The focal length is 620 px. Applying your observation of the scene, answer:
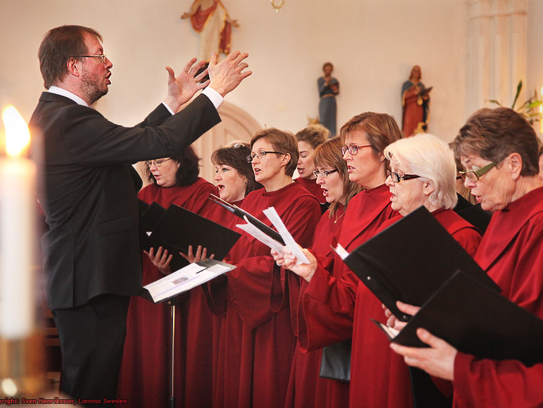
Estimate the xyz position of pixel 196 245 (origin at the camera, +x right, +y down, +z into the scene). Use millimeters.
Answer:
(-492, 269, 4084)

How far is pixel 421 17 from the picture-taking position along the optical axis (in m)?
13.3

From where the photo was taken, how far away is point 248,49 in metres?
12.7

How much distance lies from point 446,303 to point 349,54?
39.5 feet

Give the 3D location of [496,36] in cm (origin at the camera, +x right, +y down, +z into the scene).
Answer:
(466, -347, 1277)

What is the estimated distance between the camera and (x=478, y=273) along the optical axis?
1.98m

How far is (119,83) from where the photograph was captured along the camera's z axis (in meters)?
12.1

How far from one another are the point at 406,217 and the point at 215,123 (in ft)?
4.82

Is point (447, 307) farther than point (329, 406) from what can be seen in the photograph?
No

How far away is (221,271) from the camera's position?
136 inches

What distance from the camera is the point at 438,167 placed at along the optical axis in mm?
2791

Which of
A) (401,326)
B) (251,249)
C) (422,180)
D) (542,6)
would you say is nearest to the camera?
(401,326)

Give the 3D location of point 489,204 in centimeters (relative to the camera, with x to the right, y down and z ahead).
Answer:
(85, 0, 241)

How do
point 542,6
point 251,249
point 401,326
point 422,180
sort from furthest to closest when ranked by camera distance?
1. point 542,6
2. point 251,249
3. point 422,180
4. point 401,326

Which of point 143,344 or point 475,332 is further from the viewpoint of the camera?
point 143,344

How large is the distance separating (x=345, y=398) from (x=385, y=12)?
11408 mm

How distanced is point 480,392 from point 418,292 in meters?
0.37

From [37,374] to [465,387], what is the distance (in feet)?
4.51

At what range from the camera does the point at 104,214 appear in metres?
3.00

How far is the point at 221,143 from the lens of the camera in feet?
41.9

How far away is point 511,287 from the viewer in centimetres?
220

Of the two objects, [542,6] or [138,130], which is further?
[542,6]

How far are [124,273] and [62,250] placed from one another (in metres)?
0.31
